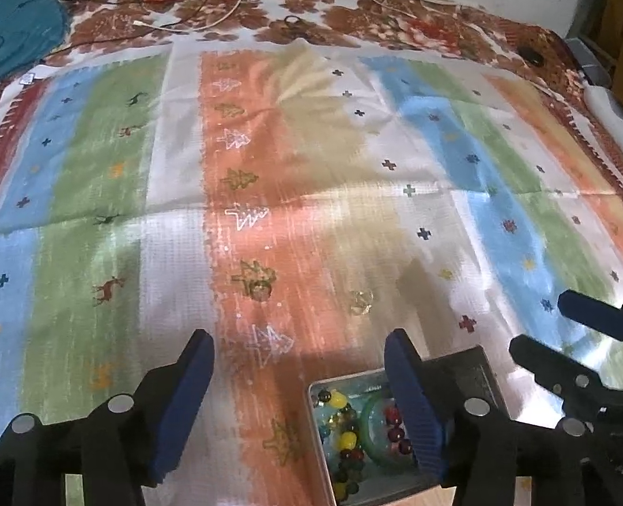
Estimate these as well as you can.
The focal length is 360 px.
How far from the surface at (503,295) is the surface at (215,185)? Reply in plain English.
A straight line from the surface at (215,185) to the surface at (503,295) would be 344 mm long.
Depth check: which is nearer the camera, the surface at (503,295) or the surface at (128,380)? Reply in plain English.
Looking at the surface at (503,295) and the surface at (128,380), what sits nearer the lens is the surface at (128,380).
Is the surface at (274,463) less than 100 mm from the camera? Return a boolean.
false
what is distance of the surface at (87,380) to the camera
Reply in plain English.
The image puts the surface at (87,380) at a depth of 230 mm.
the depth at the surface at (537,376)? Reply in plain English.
The distance between the lens and the surface at (537,376) is 133 mm.
